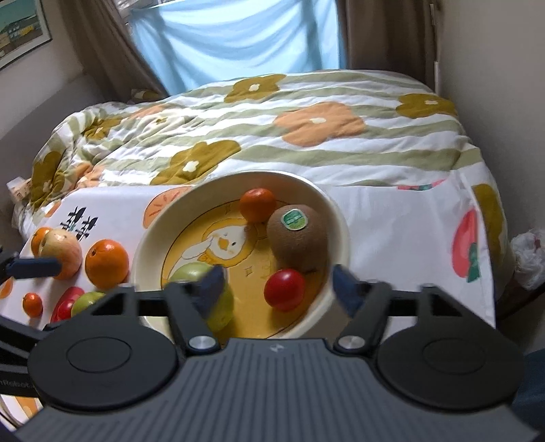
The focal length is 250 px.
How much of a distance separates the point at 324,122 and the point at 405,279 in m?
0.654

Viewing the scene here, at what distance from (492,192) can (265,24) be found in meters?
1.412

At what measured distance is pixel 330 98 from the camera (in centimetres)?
86.6

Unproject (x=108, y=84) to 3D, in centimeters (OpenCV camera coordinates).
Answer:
(-123.7, -93.3, 140.5)

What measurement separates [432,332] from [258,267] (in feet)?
0.603

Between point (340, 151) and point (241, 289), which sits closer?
point (241, 289)

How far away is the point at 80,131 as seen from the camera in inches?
38.17

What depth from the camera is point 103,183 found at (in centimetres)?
83.3

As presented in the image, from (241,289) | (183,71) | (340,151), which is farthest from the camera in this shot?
(183,71)

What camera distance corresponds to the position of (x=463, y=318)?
0.057 meters

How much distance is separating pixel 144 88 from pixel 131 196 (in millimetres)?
1602

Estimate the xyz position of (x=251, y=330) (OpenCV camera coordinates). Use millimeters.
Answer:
(-19, 96, 186)

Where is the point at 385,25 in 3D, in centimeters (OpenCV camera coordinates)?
(55.2, -93.1, 93.6)

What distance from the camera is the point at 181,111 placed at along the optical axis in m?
1.085

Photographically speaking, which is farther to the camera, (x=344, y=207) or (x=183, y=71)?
(x=183, y=71)

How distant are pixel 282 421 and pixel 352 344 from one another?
0.030 meters

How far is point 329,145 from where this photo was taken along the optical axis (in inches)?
26.51

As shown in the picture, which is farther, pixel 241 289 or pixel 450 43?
pixel 450 43

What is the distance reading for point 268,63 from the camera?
1.369 metres

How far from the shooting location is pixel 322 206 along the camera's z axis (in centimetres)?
23.0

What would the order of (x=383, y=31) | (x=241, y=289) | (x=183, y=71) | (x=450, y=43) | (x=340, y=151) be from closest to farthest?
1. (x=241, y=289)
2. (x=340, y=151)
3. (x=450, y=43)
4. (x=383, y=31)
5. (x=183, y=71)

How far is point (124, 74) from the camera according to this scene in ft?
4.640

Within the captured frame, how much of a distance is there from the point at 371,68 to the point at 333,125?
71.9cm
